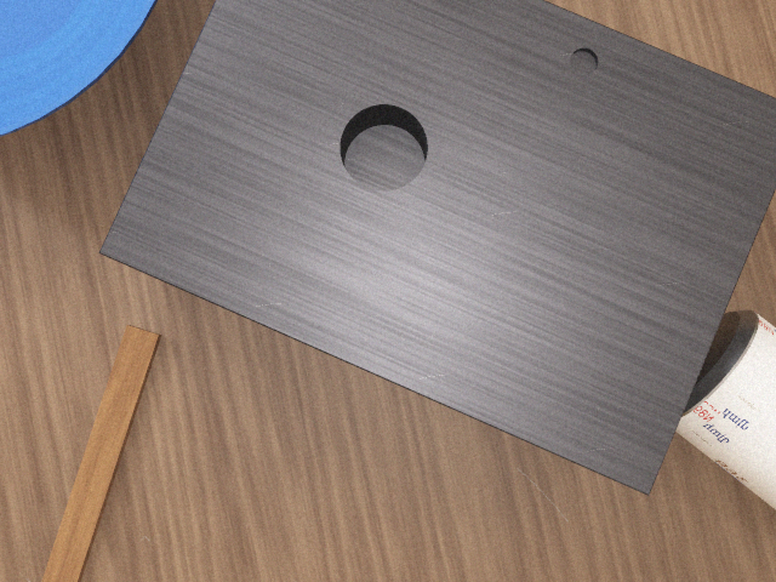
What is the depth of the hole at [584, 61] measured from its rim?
0.3 cm
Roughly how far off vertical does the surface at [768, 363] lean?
70°
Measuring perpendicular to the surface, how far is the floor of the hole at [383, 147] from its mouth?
2.6 cm
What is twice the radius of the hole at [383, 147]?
3.0 cm
